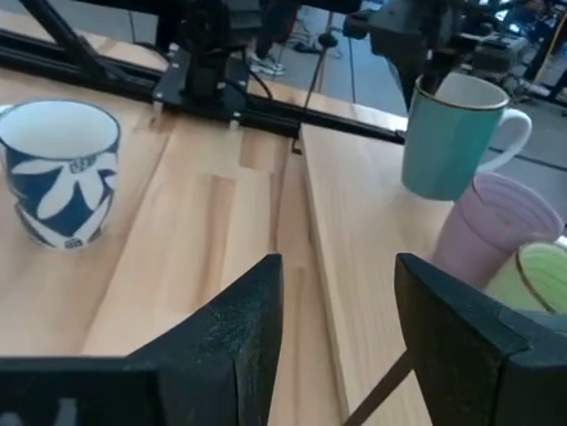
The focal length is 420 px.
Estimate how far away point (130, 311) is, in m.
0.337
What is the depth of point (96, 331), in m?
0.316
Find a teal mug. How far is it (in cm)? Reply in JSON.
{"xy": [457, 117], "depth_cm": 39.2}
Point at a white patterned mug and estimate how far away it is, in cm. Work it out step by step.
Location: (55, 136)
Opposite edges: (55, 100), (55, 248)
Size in pixels = 248 - 100 = 148 px
Actual size ≈ 12.5 cm
Distance from the camera = focal length × actual size / size in pixels = 420 × 12.5 / 148 = 35.5 cm
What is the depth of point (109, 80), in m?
0.563
